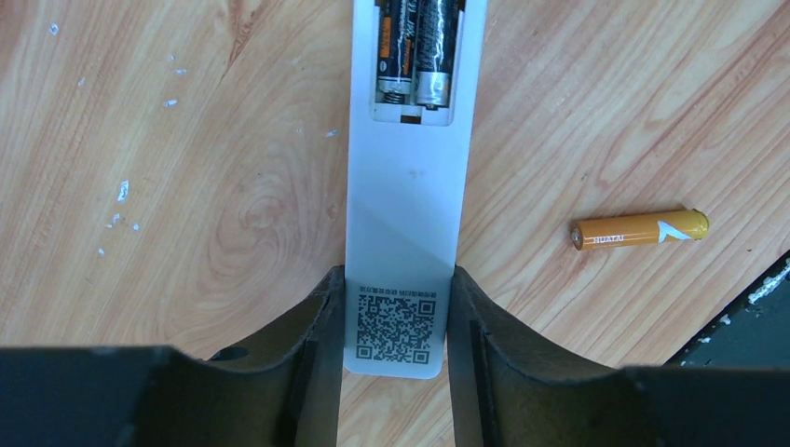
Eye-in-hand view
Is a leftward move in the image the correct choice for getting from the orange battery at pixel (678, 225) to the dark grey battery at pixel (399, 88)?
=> yes
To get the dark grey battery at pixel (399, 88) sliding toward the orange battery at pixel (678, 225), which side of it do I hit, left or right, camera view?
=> left
